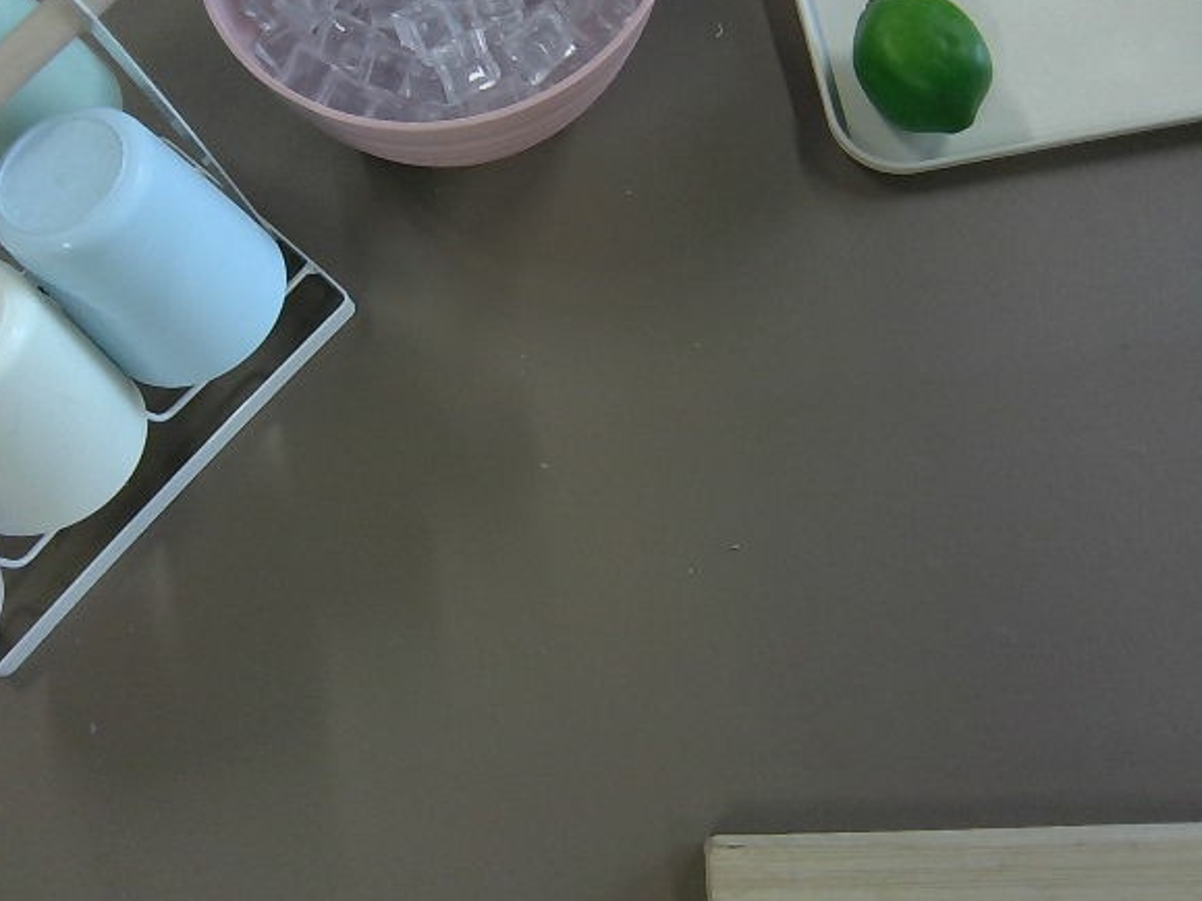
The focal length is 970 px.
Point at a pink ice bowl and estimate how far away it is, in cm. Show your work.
Pixel: (436, 9)
Opposite edges: (221, 36), (638, 36)
Size in pixels = 638 - 221 = 417 px
Physical size ≈ 16.8 cm
Distance from the camera = focal length · physical size / size in pixels = 970 · 16.8 / 417 = 39.1 cm
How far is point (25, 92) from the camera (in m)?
0.340
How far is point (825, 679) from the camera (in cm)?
40.4
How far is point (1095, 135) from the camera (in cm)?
45.1
